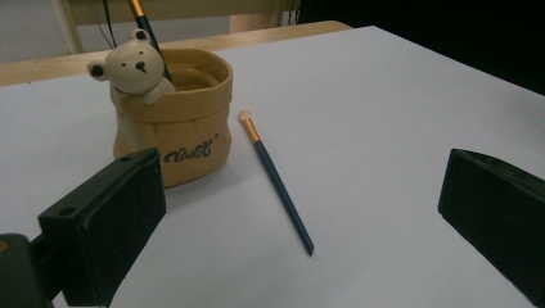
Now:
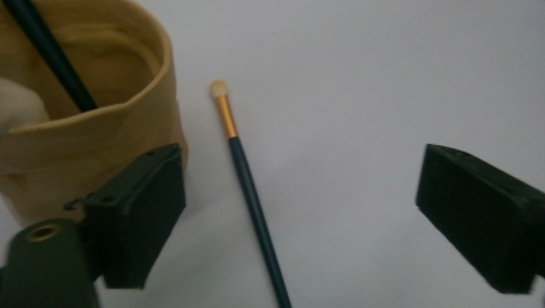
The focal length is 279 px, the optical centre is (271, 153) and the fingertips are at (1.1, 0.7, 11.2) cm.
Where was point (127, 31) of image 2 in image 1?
[201, 67]
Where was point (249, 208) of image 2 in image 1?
[273, 183]
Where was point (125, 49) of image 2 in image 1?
[197, 79]
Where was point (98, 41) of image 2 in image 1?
[183, 74]
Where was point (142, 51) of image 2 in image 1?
[208, 79]
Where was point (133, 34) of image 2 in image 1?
[204, 68]
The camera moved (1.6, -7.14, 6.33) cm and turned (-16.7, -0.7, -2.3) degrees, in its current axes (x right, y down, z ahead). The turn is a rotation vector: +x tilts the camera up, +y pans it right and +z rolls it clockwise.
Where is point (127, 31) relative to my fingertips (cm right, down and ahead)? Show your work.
Match in image 1: (201, 67)
Lens distortion: small
With the camera's turn undone = (201, 67) rotated by (16.7, 0.7, 2.3) degrees = (200, -37)
Parallax in x = 200 - 127 = 73 px
Pixels from centre = 200 - 271 = -71 px
Depth = (focal length × move right - pixels from centre × move ahead) / parallax = (279 × 1.6 - (-71) × 6.33) / 73 = (446.4 - (-449.43)) / 73 = 895.83 / 73 = 12.3 cm
Right of the camera = (x - centre x) × depth / focal length = (127 - 271) × 12.3 / 279 = -6.3 cm
Down from the camera = (y - centre y) × depth / focal length = (31 - 153) × 12.3 / 279 = -5.4 cm
From the fingertips = (right, down, depth) - fingertips = (-6.3, -5.4, 12.3) - (1.1, 0.7, 11.2) = (-7.4, -6.1, 1.1) cm
Between the fingers? no
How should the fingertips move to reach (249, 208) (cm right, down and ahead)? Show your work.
Match in image 1: (273, 183)
Lens distortion: small
With the camera's turn undone = (273, 183) rotated by (16.7, 0.7, 2.3) degrees = (277, 101)
Parallax in y = 101 - 208 = -107 px
Pixels from centre = 101 - 153 = -52 px
Depth = (focal length × move down - pixels from centre × move ahead) / parallax = (279 × (-7.14) - (-52) × 6.33) / (-107) = (-1992.06 - (-329.16)) / (-107) = -1662.9 / (-107) = 15.5 cm
Right of the camera = (x - centre x) × depth / focal length = (249 - 271) × 15.5 / 279 = -1.2 cm
Down from the camera = (y - centre y) × depth / focal length = (208 - 153) × 15.5 / 279 = 3.1 cm
From the fingertips = (right, down, depth) - fingertips = (-1.2, 3.1, 15.5) - (1.1, 0.7, 11.2) = (-2.3, 2.4, 4.3) cm
Between the fingers? no
